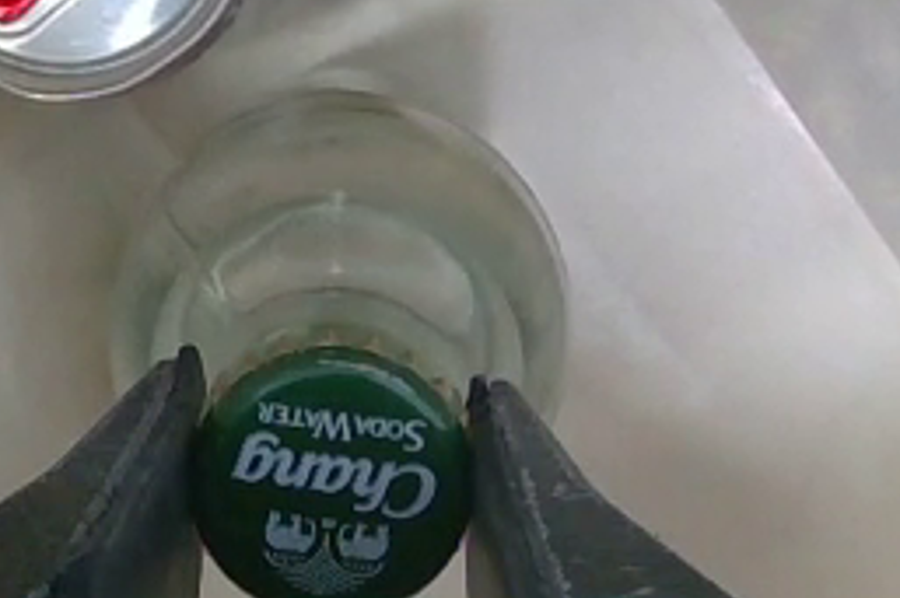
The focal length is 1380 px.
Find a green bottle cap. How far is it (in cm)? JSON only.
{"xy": [330, 456], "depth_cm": 11.4}
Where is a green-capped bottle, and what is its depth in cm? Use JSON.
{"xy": [355, 264], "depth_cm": 16.1}
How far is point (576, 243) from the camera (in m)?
0.321
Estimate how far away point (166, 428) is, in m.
0.123
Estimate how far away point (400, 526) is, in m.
0.098
